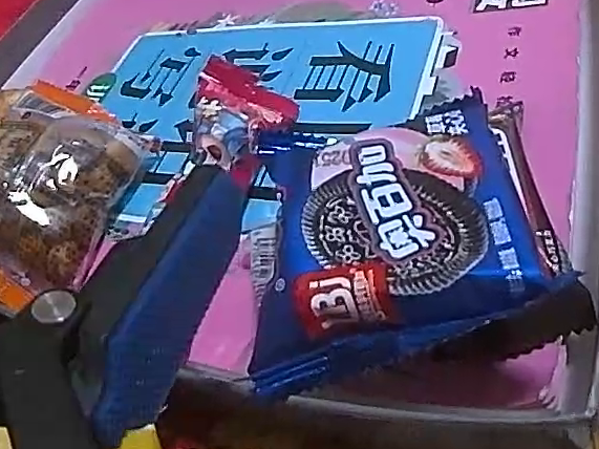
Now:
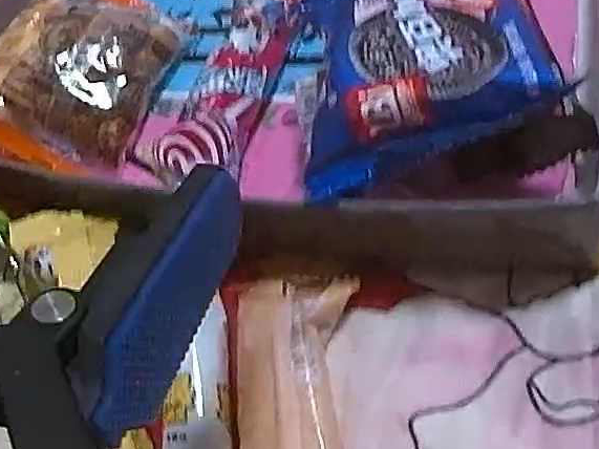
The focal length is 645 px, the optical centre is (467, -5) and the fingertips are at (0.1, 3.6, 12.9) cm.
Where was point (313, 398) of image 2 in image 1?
out of view
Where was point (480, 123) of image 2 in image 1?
[453, 322]
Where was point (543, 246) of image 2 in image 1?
[526, 442]
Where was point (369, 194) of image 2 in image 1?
[321, 392]
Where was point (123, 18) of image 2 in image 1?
[77, 132]
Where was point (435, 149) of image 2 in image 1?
[398, 352]
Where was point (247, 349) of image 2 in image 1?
out of view
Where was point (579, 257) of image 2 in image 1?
out of view
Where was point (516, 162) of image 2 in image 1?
[497, 347]
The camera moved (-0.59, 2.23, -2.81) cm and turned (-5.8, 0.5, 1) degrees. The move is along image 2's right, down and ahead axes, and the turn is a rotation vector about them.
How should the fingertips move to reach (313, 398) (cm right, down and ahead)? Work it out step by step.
Match in image 1: out of view, so can't triangulate
Depth: about 12.6 cm
Right of the camera: about -3.6 cm
Down from the camera: about 9.4 cm
Offset = (right, down, depth) - fingertips = (-3.6, 9.4, 12.6) - (0.1, 3.6, 12.9) = (-3.7, 5.8, -0.3) cm
Between the fingers? no
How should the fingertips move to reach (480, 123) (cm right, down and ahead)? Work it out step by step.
Match in image 1: (453, 322)
Lens distortion: too large to triangulate
Depth: about 14.8 cm
Right of the camera = (x - centre x) * depth / focal length = (480 - 467) * 14.8 / 645 = 0.3 cm
Down from the camera = (y - centre y) * depth / focal length = (123 - (-5)) * 14.8 / 645 = 2.9 cm
Offset = (right, down, depth) - fingertips = (0.3, 2.9, 14.8) - (0.1, 3.6, 12.9) = (0.2, -0.7, 1.9) cm
Between the fingers? no
